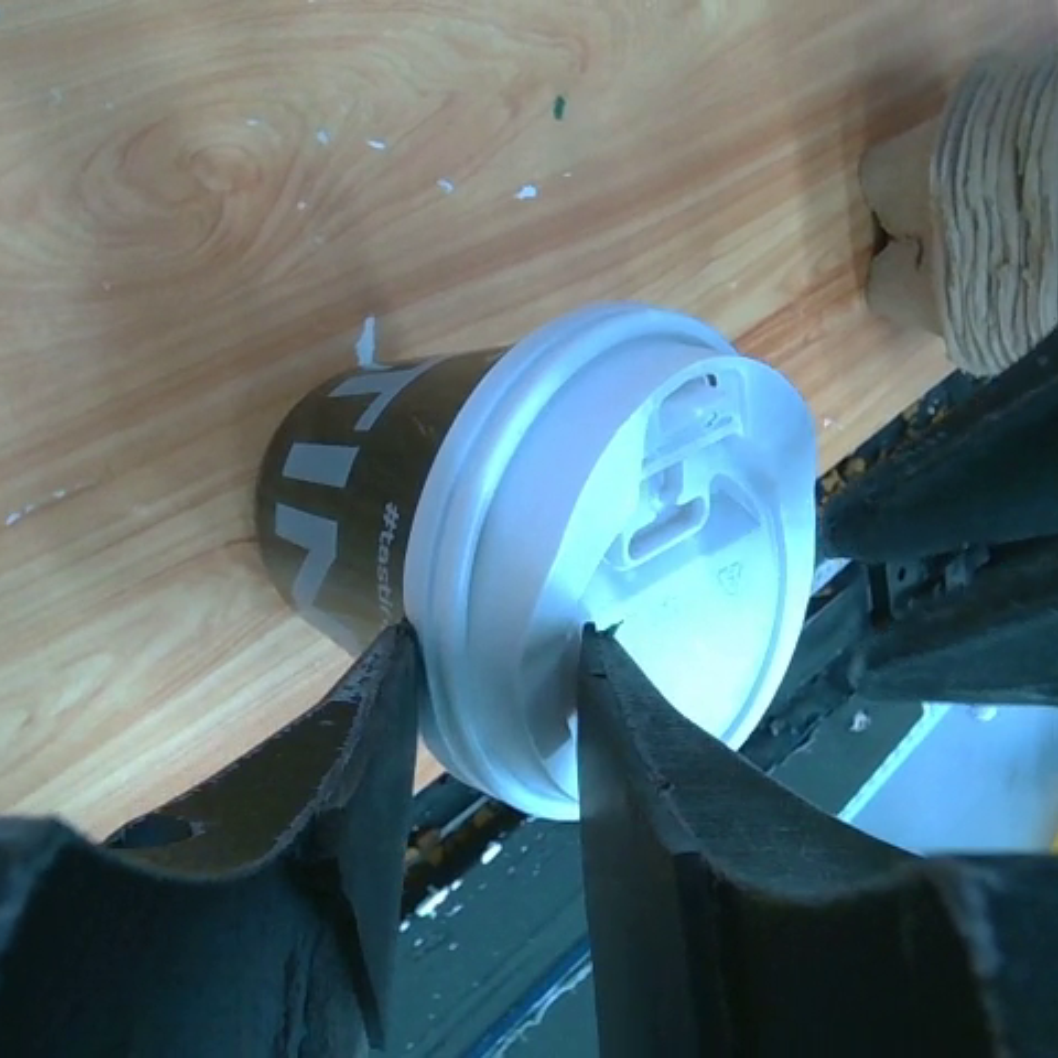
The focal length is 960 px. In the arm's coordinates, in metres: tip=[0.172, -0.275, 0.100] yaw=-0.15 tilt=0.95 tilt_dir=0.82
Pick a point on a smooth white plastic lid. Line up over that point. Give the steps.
Smooth white plastic lid: pixel (616, 505)
Going straight down, the gripper lands at: (342, 594)
Offset right in the picture ≈ 0.009 m
Offset up in the picture ≈ 0.024 m
Picture right, in the arm's axes = (cos(yaw), sin(yaw)) = (cos(-0.15), sin(-0.15)) = (0.989, -0.149)
Picture up, in the arm's axes = (-sin(yaw), cos(yaw)) = (0.149, 0.989)
Move = offset right × picture right + offset up × picture up = 0.009 × (0.989, -0.149) + 0.024 × (0.149, 0.989) = (0.012, 0.022) m
Target = tip + move = (0.172, -0.275) + (0.012, 0.022) = (0.184, -0.253) m
Distance to move = √(0.012² + 0.022²) = 0.025 m
Already lined up (within 0.02 m)? 0.025 ≥ 0.02, so no
